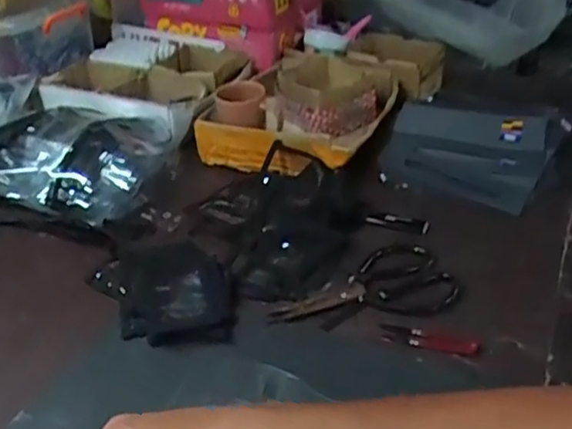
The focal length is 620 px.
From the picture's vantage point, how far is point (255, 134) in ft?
3.056

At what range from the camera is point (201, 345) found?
2.165 feet

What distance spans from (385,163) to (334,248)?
0.230 meters

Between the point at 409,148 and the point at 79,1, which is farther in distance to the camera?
the point at 79,1

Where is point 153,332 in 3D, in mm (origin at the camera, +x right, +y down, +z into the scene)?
(-146, 130, 678)

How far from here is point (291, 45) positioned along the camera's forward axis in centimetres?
126.5

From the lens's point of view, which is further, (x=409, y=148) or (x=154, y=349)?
(x=409, y=148)

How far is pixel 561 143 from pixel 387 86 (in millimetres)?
358

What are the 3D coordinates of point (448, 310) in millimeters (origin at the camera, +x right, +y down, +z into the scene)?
(186, 110, 706)

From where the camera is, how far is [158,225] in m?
0.874

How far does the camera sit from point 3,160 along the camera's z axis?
3.012 feet

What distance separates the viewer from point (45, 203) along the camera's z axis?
0.880 metres

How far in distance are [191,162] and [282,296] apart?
0.376 m

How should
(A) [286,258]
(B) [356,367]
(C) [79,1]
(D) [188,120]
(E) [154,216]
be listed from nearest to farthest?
(B) [356,367], (A) [286,258], (E) [154,216], (D) [188,120], (C) [79,1]

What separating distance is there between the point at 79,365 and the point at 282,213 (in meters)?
0.324

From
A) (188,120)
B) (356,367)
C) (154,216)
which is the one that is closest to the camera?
(356,367)

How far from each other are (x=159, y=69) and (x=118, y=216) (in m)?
0.380

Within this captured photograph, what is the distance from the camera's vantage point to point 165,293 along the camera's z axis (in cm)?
70.3

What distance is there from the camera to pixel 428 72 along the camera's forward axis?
3.790 ft

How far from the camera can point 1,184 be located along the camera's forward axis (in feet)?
2.981

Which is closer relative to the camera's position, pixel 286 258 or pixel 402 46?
pixel 286 258

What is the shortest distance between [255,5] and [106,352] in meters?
0.787

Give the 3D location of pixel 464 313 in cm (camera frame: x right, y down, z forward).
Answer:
(20.0, 11.1, 69.4)
